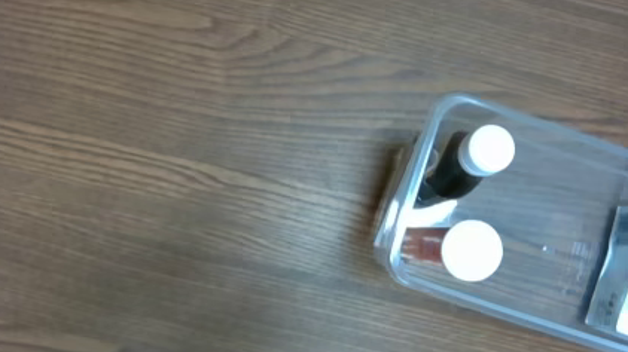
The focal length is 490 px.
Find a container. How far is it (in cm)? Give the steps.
Position in the image: (549, 201)
Opposite edges: (561, 337), (624, 148)
Apparent size = sqrt((624 - 561)^2 + (337 - 148)^2) = 199 px
Actual size: about 16.2 cm
Distance from the camera = focal length * actual size / apparent size = 490 * 16.2 / 199 = 39.9 cm
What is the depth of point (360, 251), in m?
0.41
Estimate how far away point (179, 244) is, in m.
0.40
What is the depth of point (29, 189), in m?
0.39
